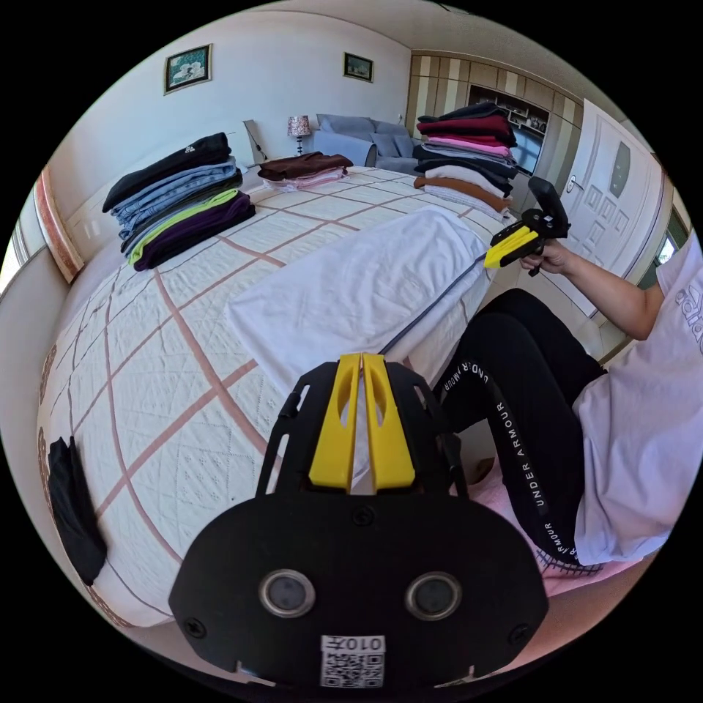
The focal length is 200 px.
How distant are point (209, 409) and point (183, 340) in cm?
13.3

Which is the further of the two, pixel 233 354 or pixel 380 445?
pixel 233 354

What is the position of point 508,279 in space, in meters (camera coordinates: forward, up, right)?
(1.436, 0.700, 1.366)

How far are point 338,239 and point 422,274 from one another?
188 millimetres

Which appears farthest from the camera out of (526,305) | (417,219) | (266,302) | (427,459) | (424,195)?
(424,195)

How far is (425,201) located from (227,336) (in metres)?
0.74

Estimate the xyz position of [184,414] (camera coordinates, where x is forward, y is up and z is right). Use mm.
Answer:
(186, -67, -202)

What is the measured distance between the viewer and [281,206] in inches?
20.26

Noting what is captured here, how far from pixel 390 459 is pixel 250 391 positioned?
193 mm

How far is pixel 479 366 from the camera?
1.113ft

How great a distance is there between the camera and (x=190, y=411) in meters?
0.19

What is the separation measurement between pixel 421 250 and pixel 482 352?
23.1 centimetres

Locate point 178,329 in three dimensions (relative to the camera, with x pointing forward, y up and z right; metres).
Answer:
(0.255, 0.047, -0.284)

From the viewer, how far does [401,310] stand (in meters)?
0.28

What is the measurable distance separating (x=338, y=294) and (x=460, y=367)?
27.6cm

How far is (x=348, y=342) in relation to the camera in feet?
0.82

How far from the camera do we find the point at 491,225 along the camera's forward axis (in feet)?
1.70

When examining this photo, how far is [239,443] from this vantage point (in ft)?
0.60

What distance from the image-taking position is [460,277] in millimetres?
352

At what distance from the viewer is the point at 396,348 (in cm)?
25.8

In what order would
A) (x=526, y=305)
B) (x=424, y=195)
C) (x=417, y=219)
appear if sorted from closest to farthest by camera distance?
1. (x=526, y=305)
2. (x=417, y=219)
3. (x=424, y=195)

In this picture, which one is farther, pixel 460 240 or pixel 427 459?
pixel 460 240
